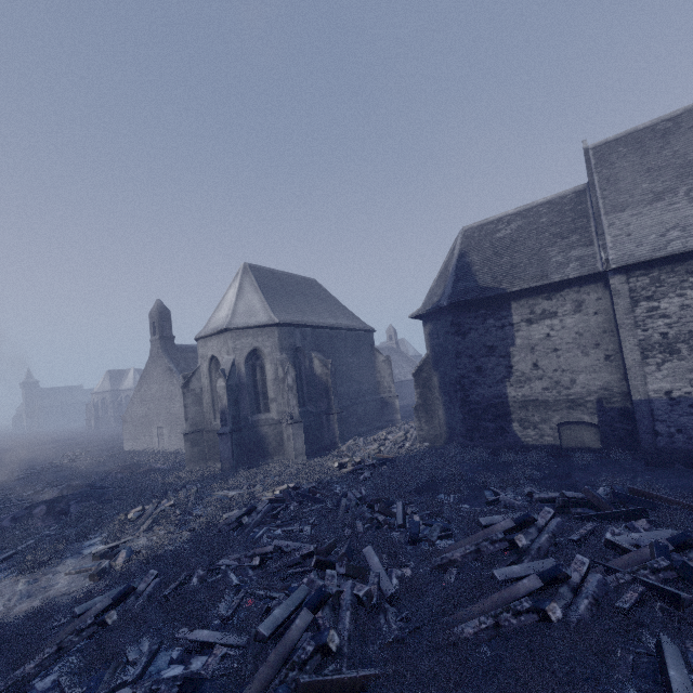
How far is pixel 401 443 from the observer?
18.7m

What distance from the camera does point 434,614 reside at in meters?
5.50

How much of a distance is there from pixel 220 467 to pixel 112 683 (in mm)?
13702

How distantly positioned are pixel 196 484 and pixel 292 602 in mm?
11194

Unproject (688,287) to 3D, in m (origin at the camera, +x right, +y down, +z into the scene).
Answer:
(11.07, -1.91, 11.23)

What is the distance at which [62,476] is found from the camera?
23.2 meters

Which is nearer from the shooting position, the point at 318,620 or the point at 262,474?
the point at 318,620

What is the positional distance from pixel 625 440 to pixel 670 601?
9.55 m

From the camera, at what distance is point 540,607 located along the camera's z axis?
5.07 meters

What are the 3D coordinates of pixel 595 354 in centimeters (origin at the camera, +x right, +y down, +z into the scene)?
(951, 31, 1326)

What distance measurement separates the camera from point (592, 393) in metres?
13.3

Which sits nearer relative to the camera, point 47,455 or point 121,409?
point 47,455

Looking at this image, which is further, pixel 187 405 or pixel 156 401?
pixel 156 401

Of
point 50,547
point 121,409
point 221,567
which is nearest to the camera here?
point 221,567

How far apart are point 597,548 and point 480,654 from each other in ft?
12.0

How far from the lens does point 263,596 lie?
671 cm

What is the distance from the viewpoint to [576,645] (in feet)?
14.8

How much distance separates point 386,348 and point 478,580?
2181 inches

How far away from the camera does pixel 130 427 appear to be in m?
32.5

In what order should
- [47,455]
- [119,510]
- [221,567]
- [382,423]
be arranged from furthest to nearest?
[47,455] → [382,423] → [119,510] → [221,567]

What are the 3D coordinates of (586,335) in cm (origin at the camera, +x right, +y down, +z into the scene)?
(927, -44, 1340)

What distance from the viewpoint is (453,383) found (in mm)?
17000

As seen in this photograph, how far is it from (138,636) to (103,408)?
81539 mm
